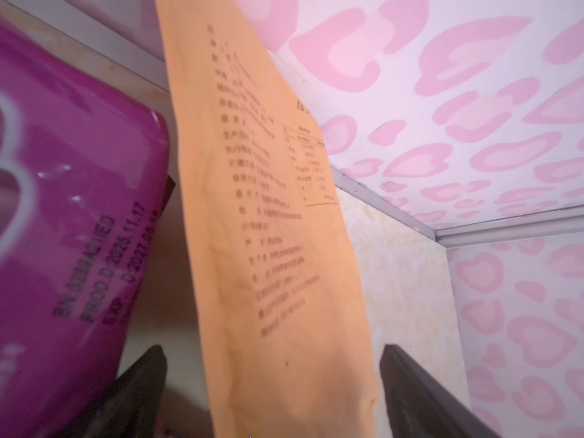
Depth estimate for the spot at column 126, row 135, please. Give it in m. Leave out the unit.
0.066
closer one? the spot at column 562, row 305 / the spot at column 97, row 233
spot at column 97, row 233
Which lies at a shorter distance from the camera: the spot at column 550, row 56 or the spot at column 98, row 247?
spot at column 98, row 247
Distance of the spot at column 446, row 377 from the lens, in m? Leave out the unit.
0.376
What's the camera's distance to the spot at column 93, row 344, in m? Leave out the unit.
0.058
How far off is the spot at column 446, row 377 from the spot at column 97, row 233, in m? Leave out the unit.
0.468
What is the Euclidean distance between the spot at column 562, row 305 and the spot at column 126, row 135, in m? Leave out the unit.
0.616
